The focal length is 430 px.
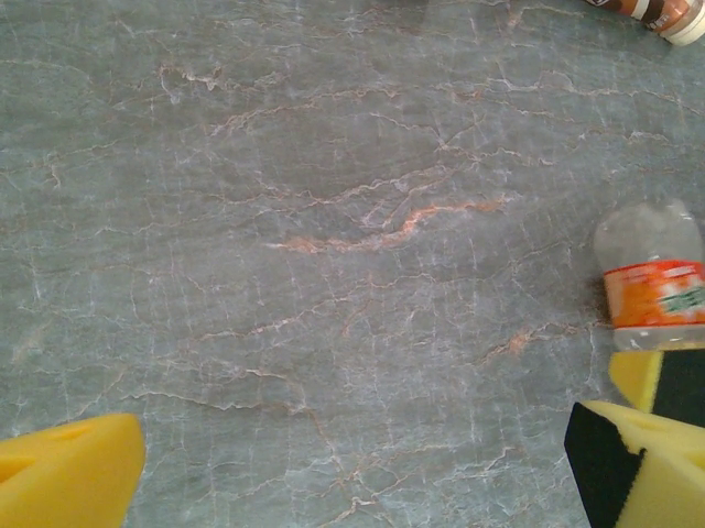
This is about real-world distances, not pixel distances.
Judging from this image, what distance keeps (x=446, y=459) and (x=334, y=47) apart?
0.962 ft

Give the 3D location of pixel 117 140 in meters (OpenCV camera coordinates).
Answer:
(-0.142, -0.077, 0.267)

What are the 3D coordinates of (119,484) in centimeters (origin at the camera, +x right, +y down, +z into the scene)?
(-4.6, 4.5, 8.7)

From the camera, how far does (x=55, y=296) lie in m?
0.245

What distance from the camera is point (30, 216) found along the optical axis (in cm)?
24.9

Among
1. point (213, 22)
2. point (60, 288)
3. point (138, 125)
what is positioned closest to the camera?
point (60, 288)

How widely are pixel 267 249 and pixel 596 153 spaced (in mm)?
273

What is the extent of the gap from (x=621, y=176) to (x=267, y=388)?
12.60 inches

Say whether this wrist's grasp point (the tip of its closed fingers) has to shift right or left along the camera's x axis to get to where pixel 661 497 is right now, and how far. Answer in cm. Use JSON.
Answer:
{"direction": "right", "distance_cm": 4.6}

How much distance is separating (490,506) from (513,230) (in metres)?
0.189

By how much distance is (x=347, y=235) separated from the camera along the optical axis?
28.9 cm

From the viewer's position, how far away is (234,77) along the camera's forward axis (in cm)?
29.0

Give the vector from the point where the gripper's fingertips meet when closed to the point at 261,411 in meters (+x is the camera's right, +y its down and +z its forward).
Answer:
(-0.053, 0.054, 0.166)

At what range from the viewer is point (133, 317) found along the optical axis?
0.253 meters

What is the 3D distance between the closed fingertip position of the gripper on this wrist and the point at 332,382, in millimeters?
182

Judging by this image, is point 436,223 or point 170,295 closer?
point 170,295

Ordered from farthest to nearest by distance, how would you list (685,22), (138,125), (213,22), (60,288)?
(685,22) → (213,22) → (138,125) → (60,288)

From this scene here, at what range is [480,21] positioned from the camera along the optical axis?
34.2cm

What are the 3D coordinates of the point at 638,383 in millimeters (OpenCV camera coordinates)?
(151, 61, 222)

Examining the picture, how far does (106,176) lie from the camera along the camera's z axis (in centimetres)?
26.2

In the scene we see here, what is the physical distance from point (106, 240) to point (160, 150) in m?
0.065

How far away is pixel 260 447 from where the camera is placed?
25.6cm

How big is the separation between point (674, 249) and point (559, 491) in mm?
183

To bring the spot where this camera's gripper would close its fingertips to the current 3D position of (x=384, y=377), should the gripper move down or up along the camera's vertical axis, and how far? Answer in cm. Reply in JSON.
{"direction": "down", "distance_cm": 3.8}

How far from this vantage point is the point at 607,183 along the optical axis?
0.344 metres

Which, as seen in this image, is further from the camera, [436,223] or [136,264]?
[436,223]
